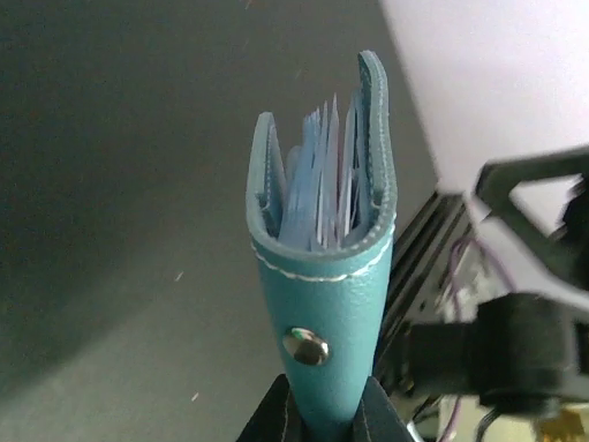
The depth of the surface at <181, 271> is 23.9 centimeters.
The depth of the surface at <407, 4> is 56.4 centimeters.
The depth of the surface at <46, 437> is 17.5 centimeters.
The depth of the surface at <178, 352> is 22.7 centimeters.
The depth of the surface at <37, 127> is 19.7 centimeters.
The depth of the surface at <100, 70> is 22.6 centimeters.
